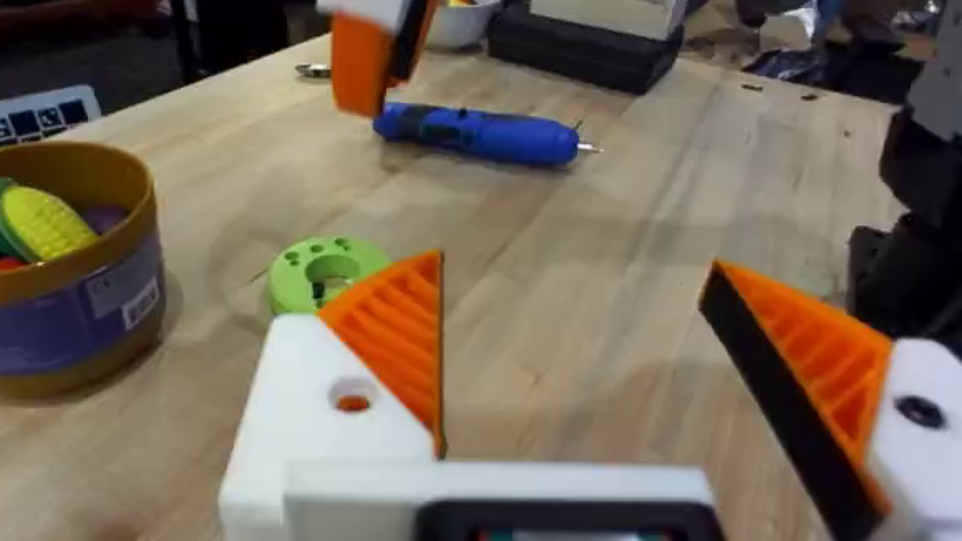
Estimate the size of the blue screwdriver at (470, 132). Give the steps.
True size ~ 23.7 cm
Opposite edges: (374, 121), (601, 149)
Size in the image = sqrt((601 - 374)**2 + (149 - 121)**2) = 229 px
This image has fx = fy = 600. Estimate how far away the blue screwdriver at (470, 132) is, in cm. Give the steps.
Distance = focal length * true size / size in the image = 600 * 23.7 / 229 = 62.1 cm
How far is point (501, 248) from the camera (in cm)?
48.8
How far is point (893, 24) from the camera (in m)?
1.75
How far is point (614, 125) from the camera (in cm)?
69.5
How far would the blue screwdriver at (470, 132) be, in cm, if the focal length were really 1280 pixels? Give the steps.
Distance = focal length * true size / size in the image = 1280 * 23.7 / 229 = 132.5 cm
